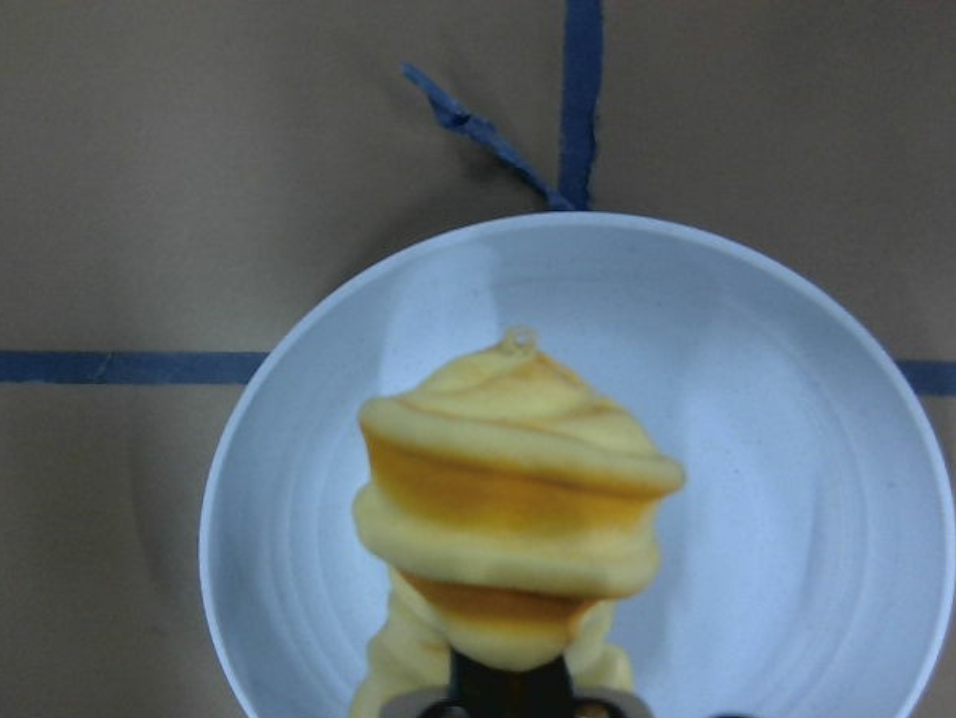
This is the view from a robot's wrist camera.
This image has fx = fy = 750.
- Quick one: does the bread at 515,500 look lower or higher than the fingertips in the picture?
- Higher.
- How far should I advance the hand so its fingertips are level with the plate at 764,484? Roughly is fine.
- 6cm.
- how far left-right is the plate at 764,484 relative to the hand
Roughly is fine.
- Right: 8cm.
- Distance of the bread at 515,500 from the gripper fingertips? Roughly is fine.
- 5cm.
